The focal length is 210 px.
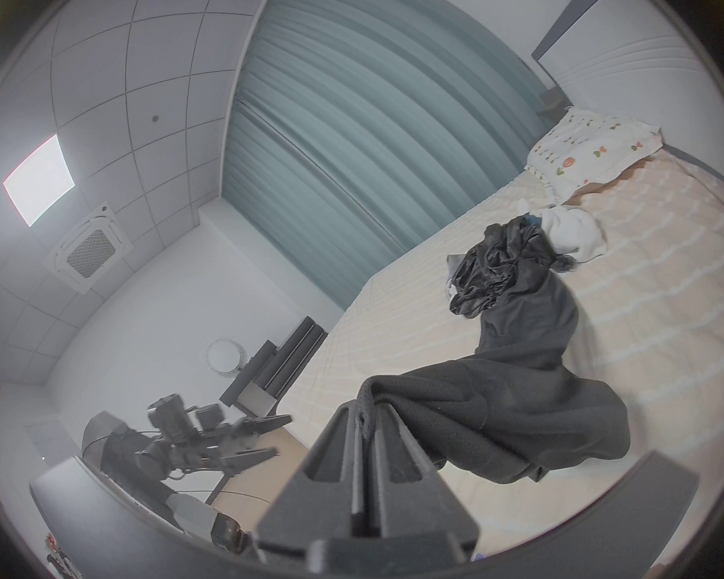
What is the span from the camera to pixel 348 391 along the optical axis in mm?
731

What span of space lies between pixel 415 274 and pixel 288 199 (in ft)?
6.29

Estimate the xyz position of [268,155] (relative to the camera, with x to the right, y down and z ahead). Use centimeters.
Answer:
(-103.2, -149.3, 195.5)

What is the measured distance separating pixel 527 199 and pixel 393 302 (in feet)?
2.55

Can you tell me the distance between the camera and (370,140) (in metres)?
1.46

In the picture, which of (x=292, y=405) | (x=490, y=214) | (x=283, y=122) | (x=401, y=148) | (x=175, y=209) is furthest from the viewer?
(x=175, y=209)

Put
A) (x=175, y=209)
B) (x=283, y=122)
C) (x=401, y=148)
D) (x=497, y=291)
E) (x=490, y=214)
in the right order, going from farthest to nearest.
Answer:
(x=175, y=209) → (x=283, y=122) → (x=401, y=148) → (x=490, y=214) → (x=497, y=291)

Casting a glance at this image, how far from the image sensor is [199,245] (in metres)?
2.78

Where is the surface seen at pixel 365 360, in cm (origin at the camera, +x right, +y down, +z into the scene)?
(1.4, 29.3, 83.3)

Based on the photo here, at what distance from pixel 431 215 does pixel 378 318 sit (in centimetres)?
109.9

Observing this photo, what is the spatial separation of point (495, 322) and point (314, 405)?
0.81 m

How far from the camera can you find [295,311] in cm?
309.3

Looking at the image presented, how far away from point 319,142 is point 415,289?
1.63m

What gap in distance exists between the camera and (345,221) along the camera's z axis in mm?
2144

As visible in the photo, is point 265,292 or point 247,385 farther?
point 265,292

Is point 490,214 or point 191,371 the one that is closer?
point 490,214

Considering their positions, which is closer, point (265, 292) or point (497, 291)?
point (497, 291)

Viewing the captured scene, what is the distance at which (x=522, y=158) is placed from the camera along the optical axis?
104.2 centimetres

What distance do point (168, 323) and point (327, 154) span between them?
3011mm

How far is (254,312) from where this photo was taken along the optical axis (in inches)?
115.11

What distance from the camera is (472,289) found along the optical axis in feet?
1.68

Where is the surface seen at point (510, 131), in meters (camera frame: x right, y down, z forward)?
(0.969, -1.033, 0.976)

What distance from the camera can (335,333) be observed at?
59.19 inches
